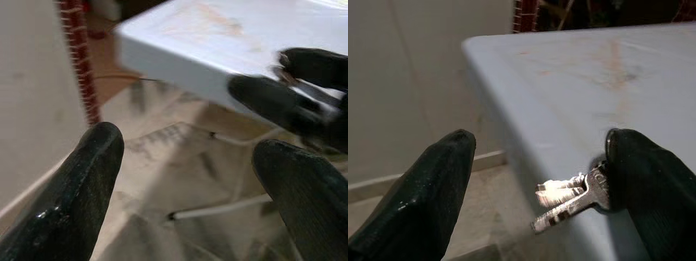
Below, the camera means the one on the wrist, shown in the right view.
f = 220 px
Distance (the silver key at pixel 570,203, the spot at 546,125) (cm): 5.8
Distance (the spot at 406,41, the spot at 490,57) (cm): 46.2
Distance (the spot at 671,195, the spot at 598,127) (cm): 7.8
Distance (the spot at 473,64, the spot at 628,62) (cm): 15.2
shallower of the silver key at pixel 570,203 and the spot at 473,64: silver key at pixel 570,203
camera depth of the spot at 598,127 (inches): 5.4
